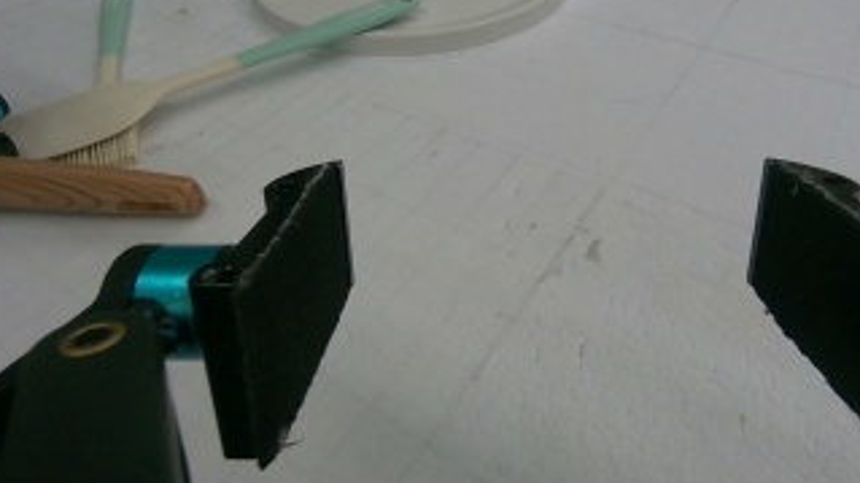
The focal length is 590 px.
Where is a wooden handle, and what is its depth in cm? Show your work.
Pixel: (4, 182)
Endpoints: (59, 213), (63, 161)
Size in the image = √((63 − 59)² + (213 − 161)²) = 52 px
Real size ≈ 2.0 cm
Depth = focal length × real size ÷ size in the image = 590 × 2.0 ÷ 52 = 22.7 cm
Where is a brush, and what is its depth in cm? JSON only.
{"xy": [71, 125], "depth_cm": 26.1}
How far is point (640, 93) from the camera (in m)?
0.287
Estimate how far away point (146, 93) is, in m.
0.272
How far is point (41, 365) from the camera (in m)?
0.056
